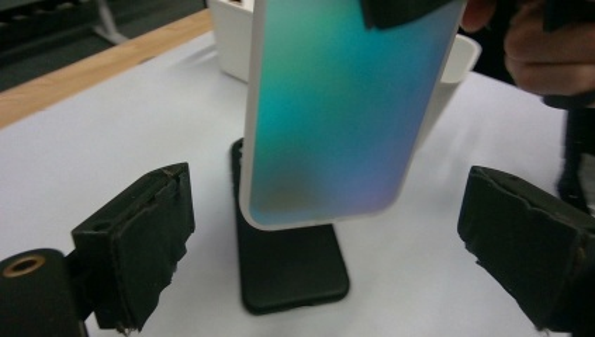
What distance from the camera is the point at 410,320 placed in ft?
0.695

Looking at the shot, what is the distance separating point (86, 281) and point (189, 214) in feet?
0.111

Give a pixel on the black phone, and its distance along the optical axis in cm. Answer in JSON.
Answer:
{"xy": [289, 267], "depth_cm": 22.0}

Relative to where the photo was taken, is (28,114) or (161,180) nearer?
(161,180)

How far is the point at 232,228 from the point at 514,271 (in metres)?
0.205

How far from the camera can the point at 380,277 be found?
0.231 m

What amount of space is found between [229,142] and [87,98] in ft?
0.579

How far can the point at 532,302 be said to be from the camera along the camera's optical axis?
6.9 centimetres

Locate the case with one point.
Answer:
(338, 111)

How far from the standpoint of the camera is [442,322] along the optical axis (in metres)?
0.213

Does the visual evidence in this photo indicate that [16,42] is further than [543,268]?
Yes

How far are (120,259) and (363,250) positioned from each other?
209 mm

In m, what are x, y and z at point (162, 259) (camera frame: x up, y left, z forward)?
(-0.023, 0.034, 0.078)

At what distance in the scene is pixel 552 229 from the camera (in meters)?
0.064

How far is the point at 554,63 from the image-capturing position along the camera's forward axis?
15.0 cm

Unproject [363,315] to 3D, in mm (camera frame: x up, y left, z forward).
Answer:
(-102, -46, 212)

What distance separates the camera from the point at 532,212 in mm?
68

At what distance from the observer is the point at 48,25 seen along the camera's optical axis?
1648 mm
